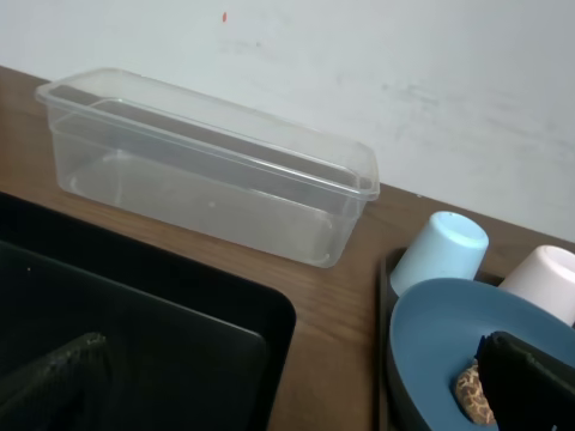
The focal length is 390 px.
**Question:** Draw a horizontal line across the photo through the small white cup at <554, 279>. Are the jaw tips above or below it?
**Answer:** below

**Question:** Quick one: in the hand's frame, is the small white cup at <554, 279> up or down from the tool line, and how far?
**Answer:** down 128 mm

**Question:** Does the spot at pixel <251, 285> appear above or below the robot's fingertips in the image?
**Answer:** above

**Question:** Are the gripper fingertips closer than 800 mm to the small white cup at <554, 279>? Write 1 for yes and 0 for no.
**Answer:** 1

